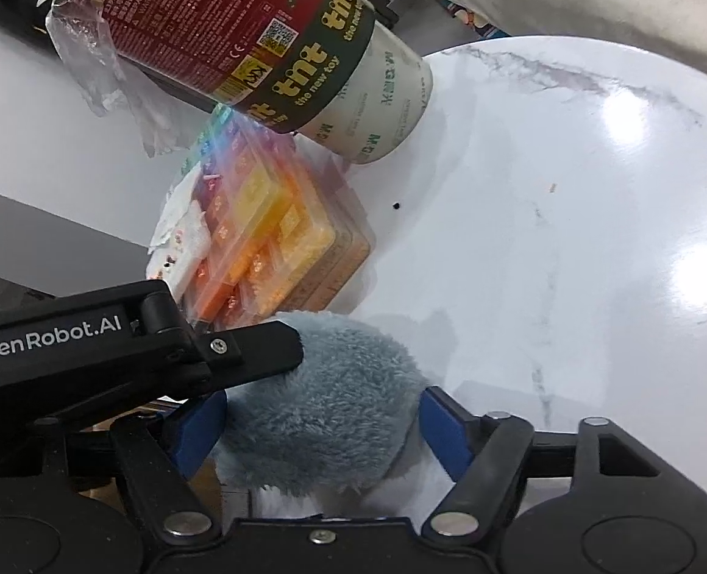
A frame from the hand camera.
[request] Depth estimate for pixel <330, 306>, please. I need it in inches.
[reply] That's 10.1 in.
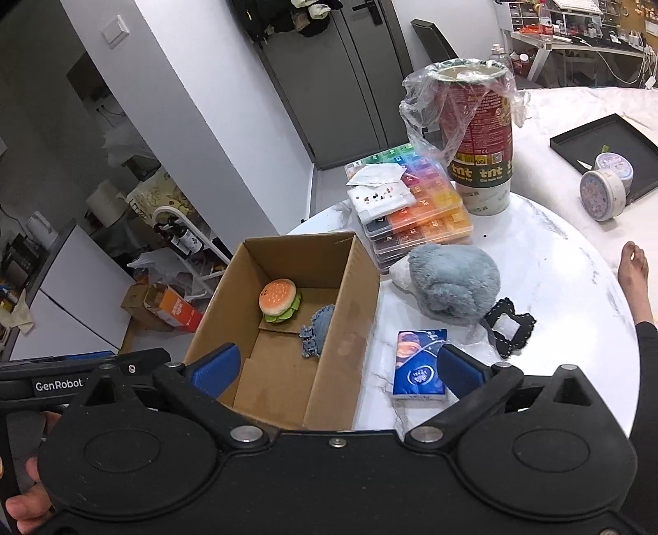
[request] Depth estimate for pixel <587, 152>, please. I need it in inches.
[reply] That's 27.3 in.
